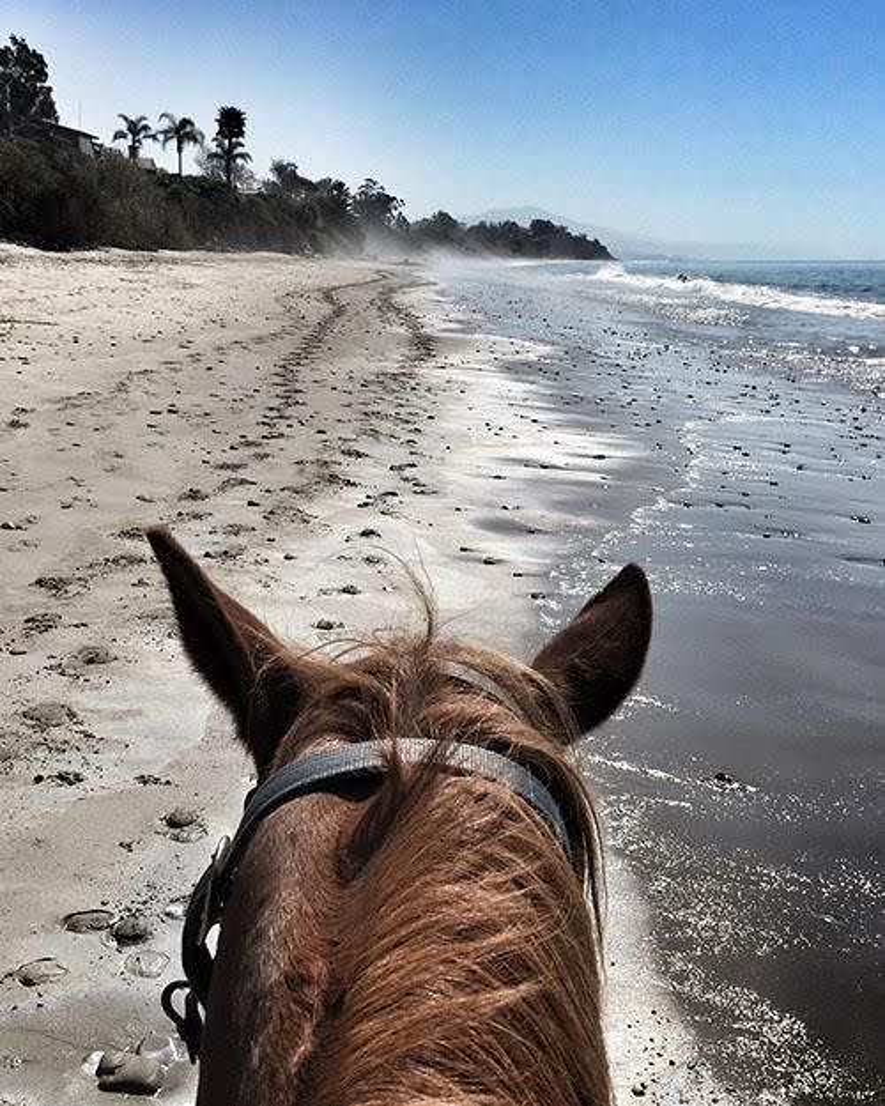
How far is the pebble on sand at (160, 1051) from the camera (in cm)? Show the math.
Edge pixels: (136, 1051), (178, 1051)
Physical size: about 10.7 cm
Size in the image = 178 - 136 = 42 px
Focal length: about 1020 px
Distance = focal length * physical size / size in the image = 1020 * 10.7 / 42 = 259.9 cm
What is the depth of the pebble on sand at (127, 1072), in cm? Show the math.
Edge pixels: (97, 1072), (166, 1076)
Physical size: about 16.6 cm
Size in the image = sqrt((166 - 97)^2 + (1076 - 1072)^2) = 69 px
Distance = focal length * physical size / size in the image = 1020 * 16.6 / 69 = 245.4 cm
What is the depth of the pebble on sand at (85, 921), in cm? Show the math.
Edge pixels: (61, 925), (116, 918)
Physical size: about 16.0 cm
Size in the image = sqrt((116 - 61)^2 + (925 - 918)^2) = 55 px
Distance = focal length * physical size / size in the image = 1020 * 16.0 / 55 = 296.7 cm
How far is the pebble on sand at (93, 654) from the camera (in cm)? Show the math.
Edge pixels: (76, 655), (115, 655)
Physical size: about 17.8 cm
Size in the image = 115 - 76 = 39 px
Distance = focal length * physical size / size in the image = 1020 * 17.8 / 39 = 465.5 cm
